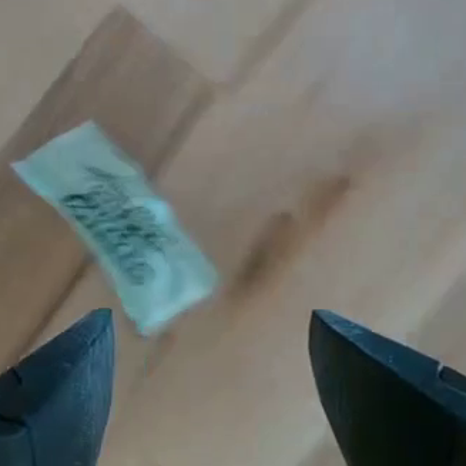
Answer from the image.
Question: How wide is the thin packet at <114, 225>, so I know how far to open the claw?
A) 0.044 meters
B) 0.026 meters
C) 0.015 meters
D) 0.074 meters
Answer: B)

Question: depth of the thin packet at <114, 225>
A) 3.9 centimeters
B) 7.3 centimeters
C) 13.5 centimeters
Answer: C)

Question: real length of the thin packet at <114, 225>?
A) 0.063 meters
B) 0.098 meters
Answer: A)

